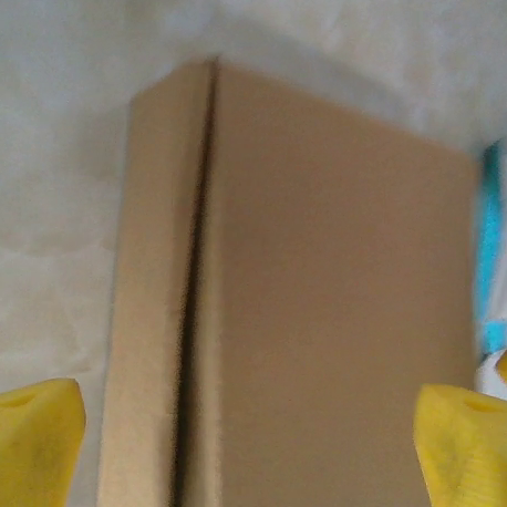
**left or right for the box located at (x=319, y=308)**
right

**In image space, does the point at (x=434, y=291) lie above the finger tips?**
yes

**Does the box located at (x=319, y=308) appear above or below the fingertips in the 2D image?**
above

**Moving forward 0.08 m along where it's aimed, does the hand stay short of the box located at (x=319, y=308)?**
no

